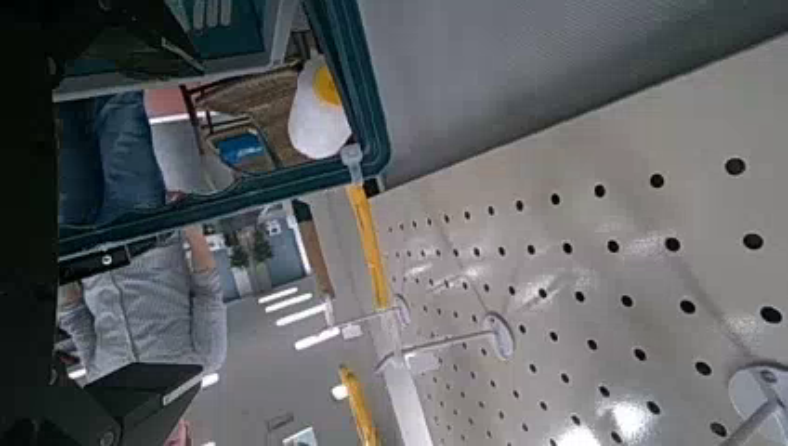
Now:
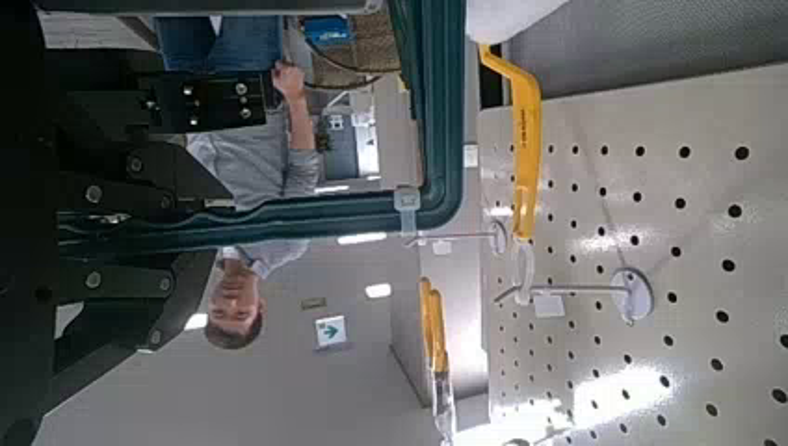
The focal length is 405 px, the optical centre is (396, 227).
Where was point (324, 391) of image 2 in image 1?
out of view
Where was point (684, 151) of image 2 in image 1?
[491, 210]
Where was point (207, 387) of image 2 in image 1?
out of view
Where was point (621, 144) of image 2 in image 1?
[456, 211]
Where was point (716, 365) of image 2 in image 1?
[565, 378]
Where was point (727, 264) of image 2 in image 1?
[542, 292]
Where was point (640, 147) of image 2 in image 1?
[466, 212]
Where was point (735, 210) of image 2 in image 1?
[531, 249]
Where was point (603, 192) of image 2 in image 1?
[457, 252]
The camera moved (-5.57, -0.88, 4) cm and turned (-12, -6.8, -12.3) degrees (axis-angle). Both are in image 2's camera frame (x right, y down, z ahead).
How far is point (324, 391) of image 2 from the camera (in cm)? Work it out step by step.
In image 1: out of view, so can't triangulate
Depth ≈ 306.9 cm
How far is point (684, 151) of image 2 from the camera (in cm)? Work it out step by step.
In image 1: (491, 210)
Lens distortion: small
Corrected for the turn = (491, 210) rotated by (12, 6.8, 12.3) degrees = (558, 149)
Shift in x = 558 - 684 = -126 px
Pixels from centre = 558 - 396 = 162 px
Depth = (focal length · move right - pixels from centre · move ahead) / shift = (405 · (-5.57) - 162 · 4) / (-126) = (-2255.85 - 648) / (-126) = -2903.85 / (-126) = 23.0 cm
